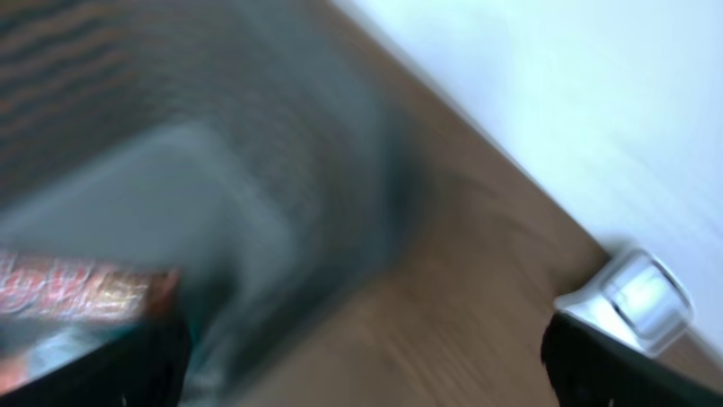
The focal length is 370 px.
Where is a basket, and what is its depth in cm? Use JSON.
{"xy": [215, 193], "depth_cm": 43.3}
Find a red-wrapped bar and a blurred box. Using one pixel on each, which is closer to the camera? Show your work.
Red-wrapped bar: pixel (78, 287), depth ≈ 33.8 cm
Blurred box: pixel (635, 296), depth ≈ 45.8 cm
Comparison: 33.8 < 45.8
Answer: red-wrapped bar
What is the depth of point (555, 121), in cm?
47.4
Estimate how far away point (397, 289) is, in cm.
46.2
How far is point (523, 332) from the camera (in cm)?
48.8
